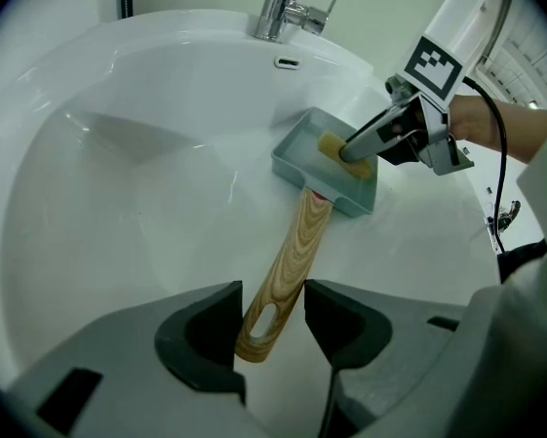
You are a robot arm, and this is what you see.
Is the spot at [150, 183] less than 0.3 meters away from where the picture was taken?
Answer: Yes.
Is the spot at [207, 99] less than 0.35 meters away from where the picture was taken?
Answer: Yes.
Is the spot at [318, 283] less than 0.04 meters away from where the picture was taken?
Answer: No.
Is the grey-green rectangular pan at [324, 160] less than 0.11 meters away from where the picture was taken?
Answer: No.
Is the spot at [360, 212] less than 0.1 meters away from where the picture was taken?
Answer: No.
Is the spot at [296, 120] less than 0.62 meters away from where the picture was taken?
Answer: Yes.
